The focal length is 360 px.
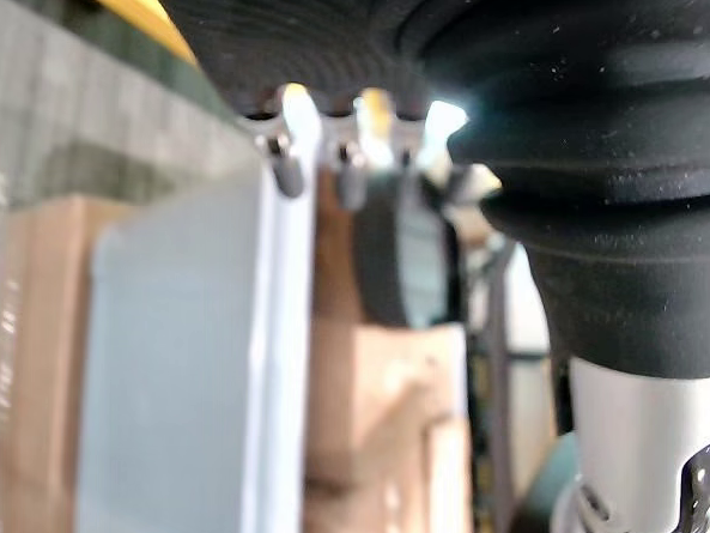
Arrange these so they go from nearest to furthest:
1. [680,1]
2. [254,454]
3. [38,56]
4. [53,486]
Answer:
1. [680,1]
2. [254,454]
3. [53,486]
4. [38,56]

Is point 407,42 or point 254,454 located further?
point 254,454

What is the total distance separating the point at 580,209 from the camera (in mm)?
60

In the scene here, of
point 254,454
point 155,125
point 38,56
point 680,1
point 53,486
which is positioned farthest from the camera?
point 155,125

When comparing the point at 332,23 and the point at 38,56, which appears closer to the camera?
the point at 332,23

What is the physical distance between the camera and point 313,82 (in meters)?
0.10

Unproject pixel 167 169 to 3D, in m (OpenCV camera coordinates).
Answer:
(-0.353, -0.182, 0.697)

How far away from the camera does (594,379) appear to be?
0.286ft

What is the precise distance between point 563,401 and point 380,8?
109 millimetres

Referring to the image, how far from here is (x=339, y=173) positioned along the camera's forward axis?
152mm

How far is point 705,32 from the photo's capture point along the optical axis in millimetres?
46

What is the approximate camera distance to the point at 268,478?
202 mm

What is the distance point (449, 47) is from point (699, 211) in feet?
0.15

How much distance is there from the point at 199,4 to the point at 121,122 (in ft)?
2.23

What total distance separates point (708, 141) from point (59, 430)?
0.49m

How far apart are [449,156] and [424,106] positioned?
0.04 meters

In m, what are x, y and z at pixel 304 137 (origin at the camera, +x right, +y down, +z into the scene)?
(-0.030, -0.077, 0.220)

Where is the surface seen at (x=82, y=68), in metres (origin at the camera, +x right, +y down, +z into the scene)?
(-0.417, -0.301, 0.570)

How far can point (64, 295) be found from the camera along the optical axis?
372mm

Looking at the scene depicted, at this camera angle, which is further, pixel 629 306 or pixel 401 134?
pixel 401 134

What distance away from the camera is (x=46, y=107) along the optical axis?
0.53 meters

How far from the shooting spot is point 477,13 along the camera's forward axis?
59 mm

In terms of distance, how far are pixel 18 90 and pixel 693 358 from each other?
71.5 centimetres
